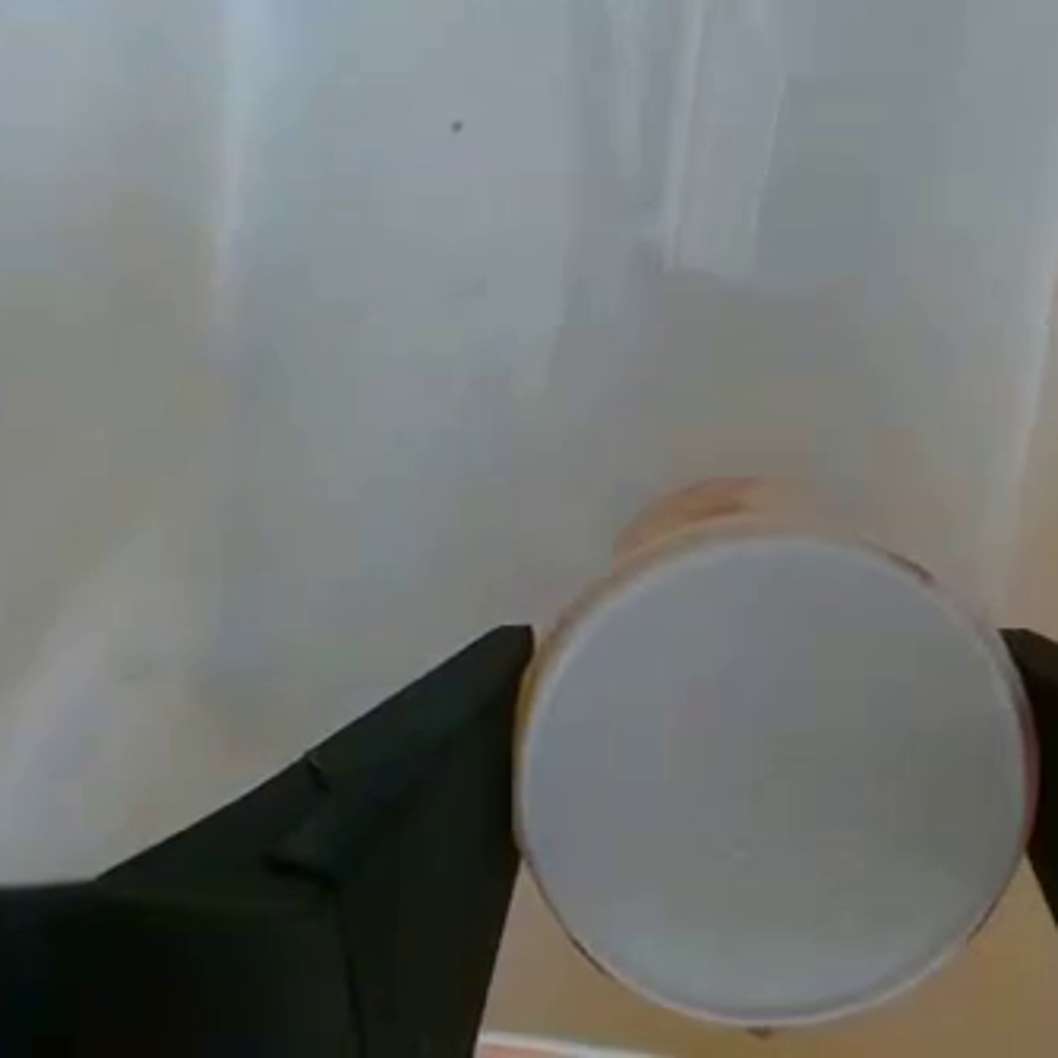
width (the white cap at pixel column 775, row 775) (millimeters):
43
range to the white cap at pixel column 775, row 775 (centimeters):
8
